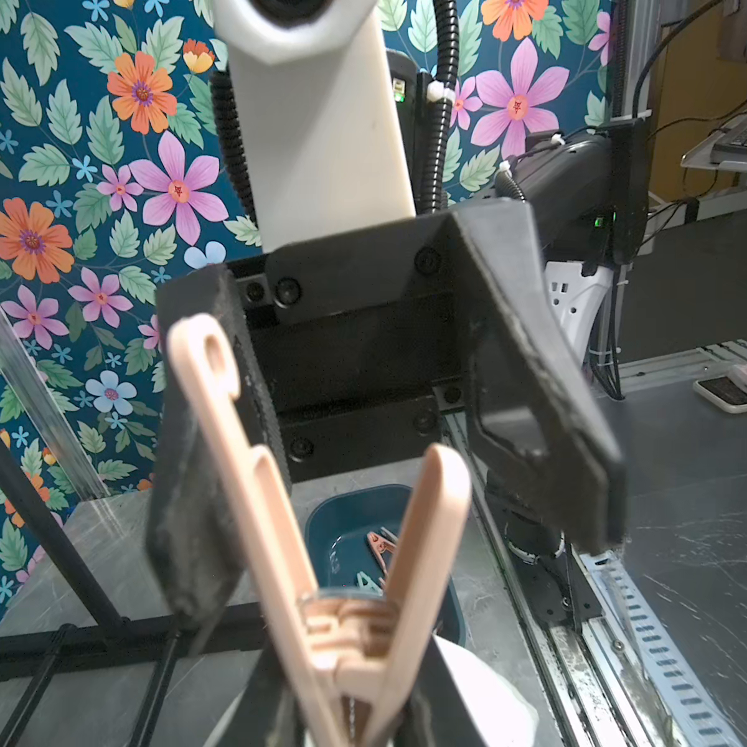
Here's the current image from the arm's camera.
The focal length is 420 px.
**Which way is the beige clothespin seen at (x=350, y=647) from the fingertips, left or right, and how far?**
Roughly 0.1 cm to the left for the beige clothespin seen at (x=350, y=647).

